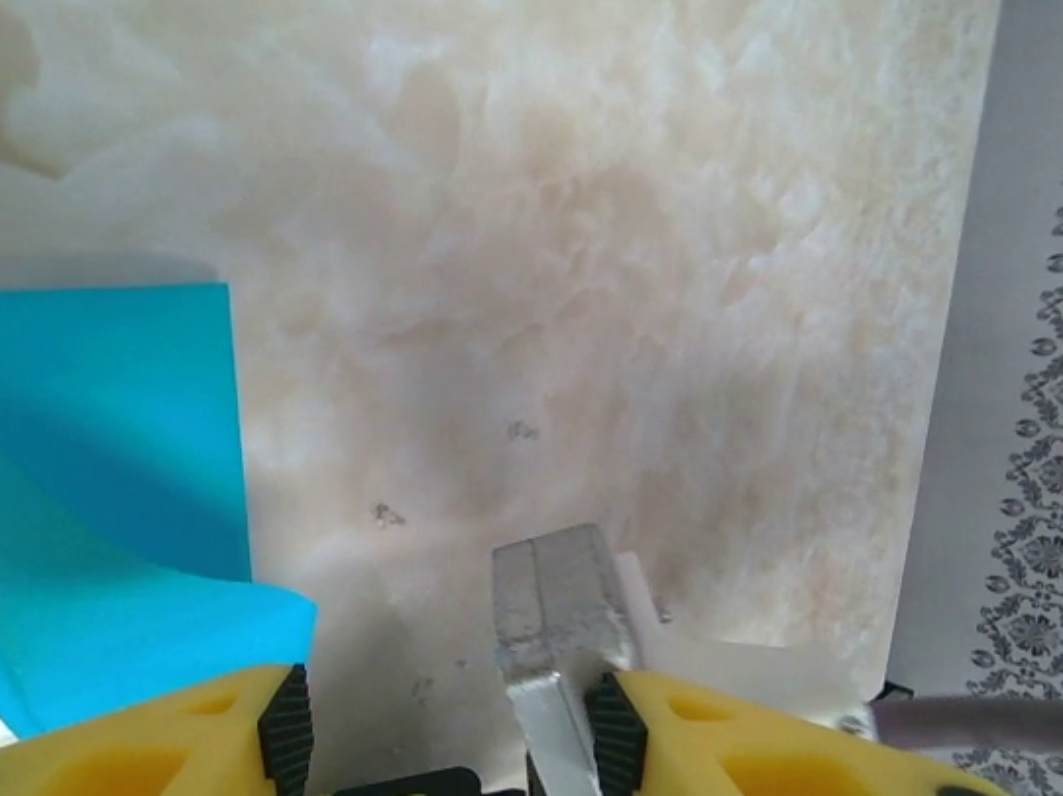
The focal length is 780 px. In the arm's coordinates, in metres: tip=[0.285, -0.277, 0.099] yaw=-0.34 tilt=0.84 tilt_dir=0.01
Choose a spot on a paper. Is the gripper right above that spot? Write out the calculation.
Paper: at (52, 478)
Going straight down, the gripper lands at: (142, 536)
Gap right in the picture ≈ -0.016 m
Gap up in the picture ≈ 0.015 m
Picture right, in the arm's axes = (cos(yaw), sin(yaw)) = (cos(-0.34), sin(-0.34)) = (0.943, -0.333)
Picture up, in the arm's axes = (-sin(yaw), cos(yaw)) = (0.333, 0.943)
Move = gap right * picture right + gap up * picture up = -0.016 * (0.943, -0.333) + 0.015 * (0.333, 0.943) = (-0.010, 0.019) m
Goal = tip + move = (0.285, -0.277) + (-0.010, 0.019) = (0.275, -0.258) m
Distance to move = sqrt((-0.010)^2 + 0.019^2) = 0.021 m
Lined up (within 0.02 m)? 0.021 >= 0.02, so no
